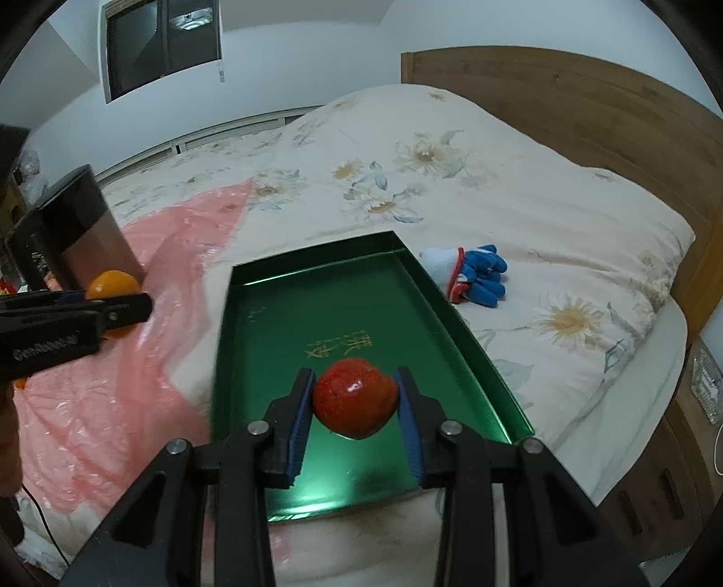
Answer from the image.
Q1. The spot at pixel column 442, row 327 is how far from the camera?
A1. 10.5 inches

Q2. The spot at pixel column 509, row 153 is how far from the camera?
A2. 18.8 inches

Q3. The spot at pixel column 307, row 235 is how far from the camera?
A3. 16.8 inches

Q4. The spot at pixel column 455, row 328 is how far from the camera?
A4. 9.6 inches

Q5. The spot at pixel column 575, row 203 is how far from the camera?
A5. 13.1 inches

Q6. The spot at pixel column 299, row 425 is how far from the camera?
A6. 3.1 inches

